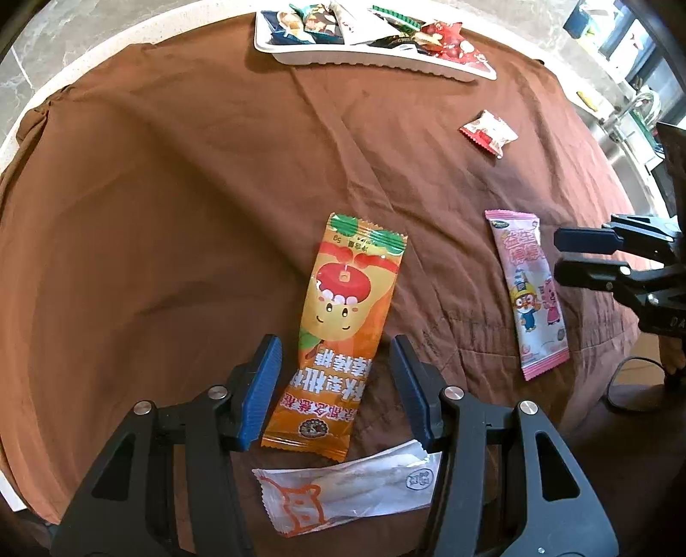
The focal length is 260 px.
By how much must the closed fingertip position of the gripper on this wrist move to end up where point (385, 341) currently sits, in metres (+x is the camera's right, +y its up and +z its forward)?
(0.026, -0.001, 0.005)

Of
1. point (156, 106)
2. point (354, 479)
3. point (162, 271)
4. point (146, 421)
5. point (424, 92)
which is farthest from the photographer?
point (424, 92)

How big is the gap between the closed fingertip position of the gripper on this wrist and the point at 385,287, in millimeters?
38

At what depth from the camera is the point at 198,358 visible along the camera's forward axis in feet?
0.404

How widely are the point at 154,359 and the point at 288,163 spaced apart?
149mm

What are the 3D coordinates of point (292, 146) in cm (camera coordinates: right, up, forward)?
(-3.1, 9.0, 16.8)

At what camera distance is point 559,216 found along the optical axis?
192mm

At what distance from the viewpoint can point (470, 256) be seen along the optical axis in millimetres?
162

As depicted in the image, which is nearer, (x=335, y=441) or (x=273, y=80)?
(x=335, y=441)

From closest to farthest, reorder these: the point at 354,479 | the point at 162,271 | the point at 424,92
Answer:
the point at 354,479 < the point at 162,271 < the point at 424,92

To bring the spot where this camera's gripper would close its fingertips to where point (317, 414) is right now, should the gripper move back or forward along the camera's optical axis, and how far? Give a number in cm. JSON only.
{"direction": "back", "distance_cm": 1.9}

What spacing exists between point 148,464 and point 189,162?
0.592 ft

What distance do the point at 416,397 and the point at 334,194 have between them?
12.6 cm

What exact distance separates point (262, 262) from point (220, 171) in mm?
73

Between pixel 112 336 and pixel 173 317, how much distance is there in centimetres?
5.0

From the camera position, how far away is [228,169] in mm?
157

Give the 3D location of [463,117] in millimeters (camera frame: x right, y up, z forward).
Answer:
(126, 156, 206)

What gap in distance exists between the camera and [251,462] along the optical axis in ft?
0.352

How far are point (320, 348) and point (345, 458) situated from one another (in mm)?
63

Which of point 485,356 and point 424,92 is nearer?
point 485,356

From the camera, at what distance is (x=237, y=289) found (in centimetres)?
13.7

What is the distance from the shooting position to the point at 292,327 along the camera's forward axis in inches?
5.31

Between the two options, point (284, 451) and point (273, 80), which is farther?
point (273, 80)

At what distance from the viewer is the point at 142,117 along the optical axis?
0.161 meters

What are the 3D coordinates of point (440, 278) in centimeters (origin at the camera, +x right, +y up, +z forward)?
(6.4, -0.2, 15.4)

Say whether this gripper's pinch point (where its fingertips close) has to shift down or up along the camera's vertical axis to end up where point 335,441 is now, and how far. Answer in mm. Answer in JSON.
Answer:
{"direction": "down", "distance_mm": 47}

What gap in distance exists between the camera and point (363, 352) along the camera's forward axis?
125mm
